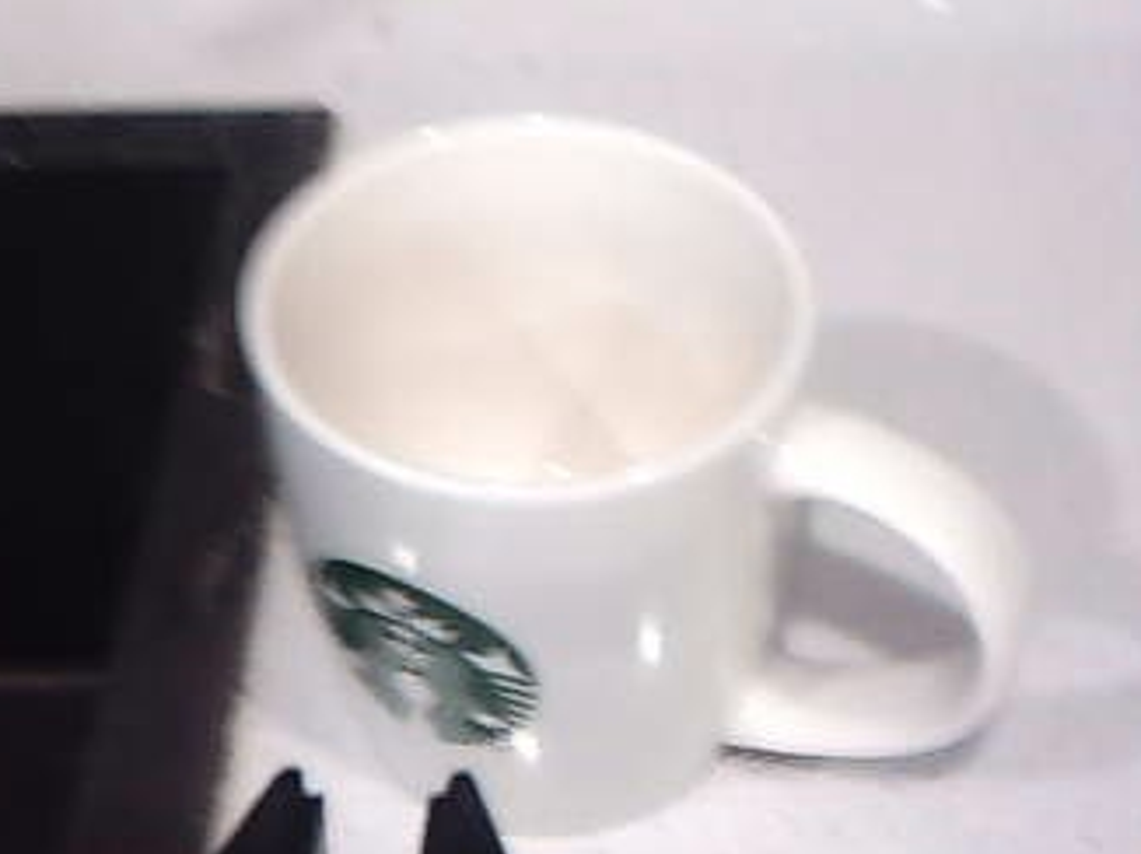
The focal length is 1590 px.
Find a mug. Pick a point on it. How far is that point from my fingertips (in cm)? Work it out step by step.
Where the fingertips would meet: at (385, 835), depth ≈ 9.6 cm
Mug: at (526, 327), depth ≈ 28.9 cm
Forward = object depth - fingertip depth = 28.9 - 9.6 = 19.3 cm
Right of the fingertips ≈ 0.7 cm
Down from the fingertips ≈ -1.7 cm
Total distance = √(forward² + right² + down²) = √(19.3² + 0.7² + (-1.7)²) = 19.4 cm
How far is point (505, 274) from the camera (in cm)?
28.4
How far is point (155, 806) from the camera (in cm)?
27.1
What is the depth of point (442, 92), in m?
0.445
